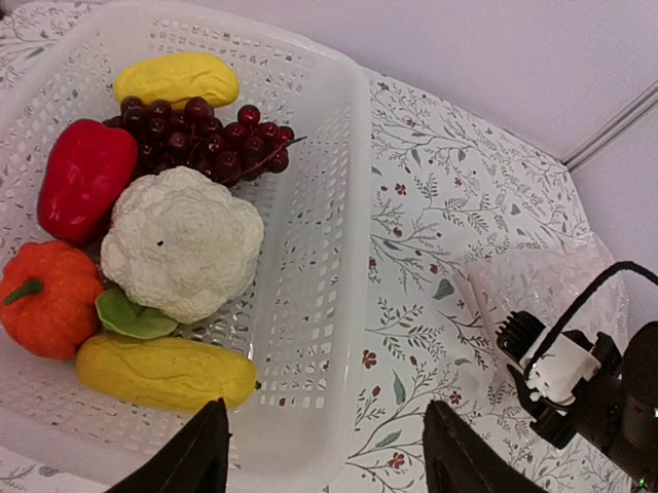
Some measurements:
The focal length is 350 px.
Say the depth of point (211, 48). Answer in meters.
0.284 meters.

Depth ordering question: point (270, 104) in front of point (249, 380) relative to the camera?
No.

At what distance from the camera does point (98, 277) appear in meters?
0.200 meters.

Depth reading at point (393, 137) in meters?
0.438 meters.

